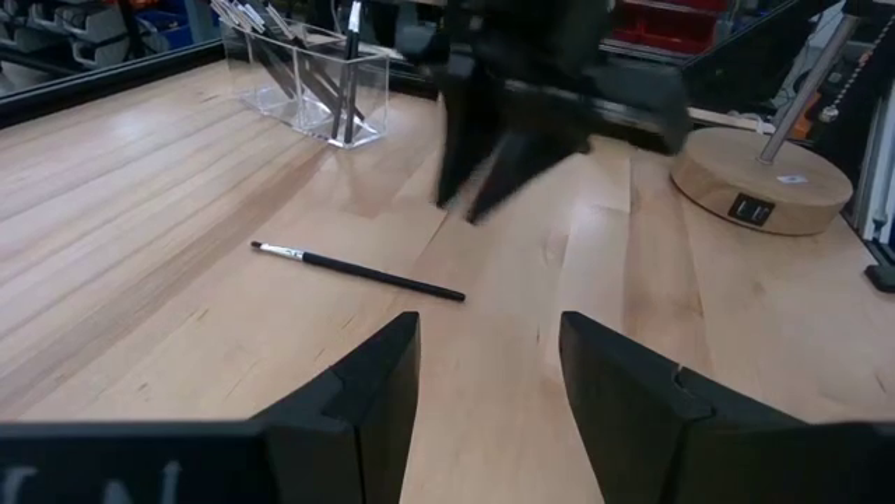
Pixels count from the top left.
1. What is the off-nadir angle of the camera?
53°
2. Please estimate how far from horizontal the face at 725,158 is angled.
4°
